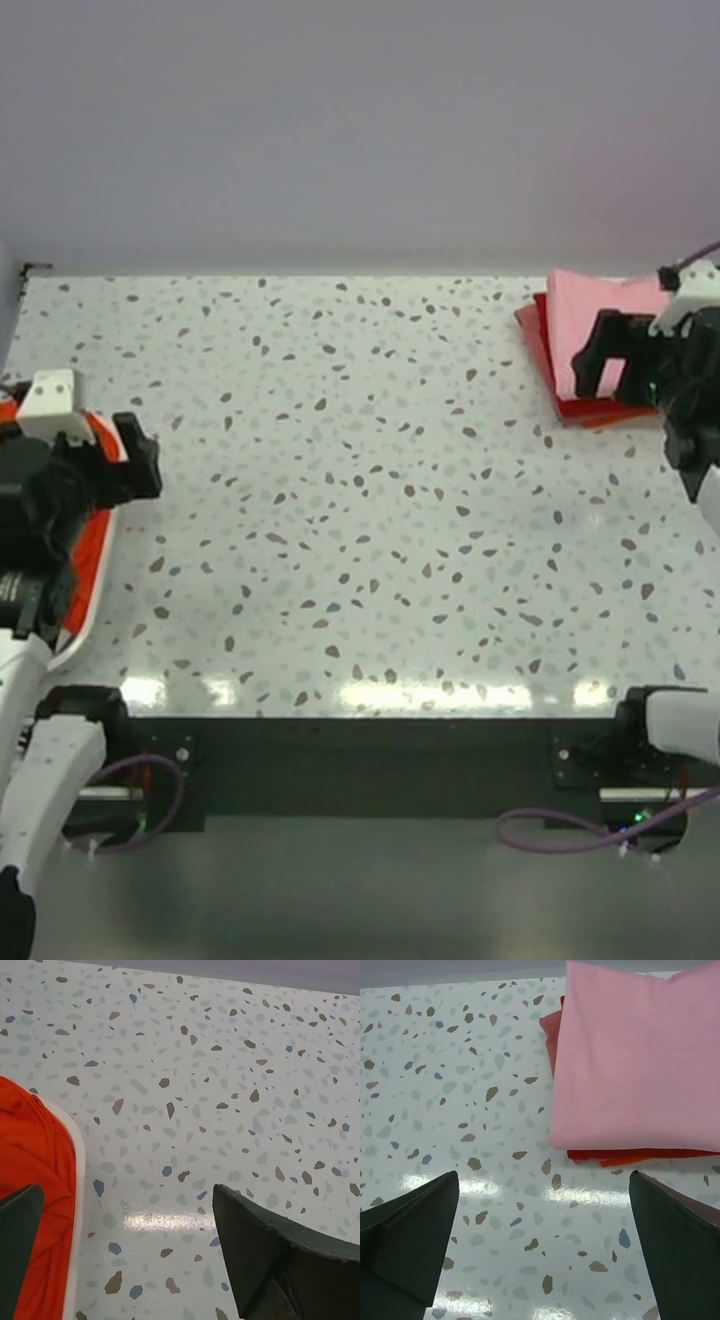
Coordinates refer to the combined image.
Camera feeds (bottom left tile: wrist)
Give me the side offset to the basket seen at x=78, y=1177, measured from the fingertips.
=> 5.0 cm to the left
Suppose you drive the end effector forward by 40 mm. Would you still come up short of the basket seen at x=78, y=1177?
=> yes
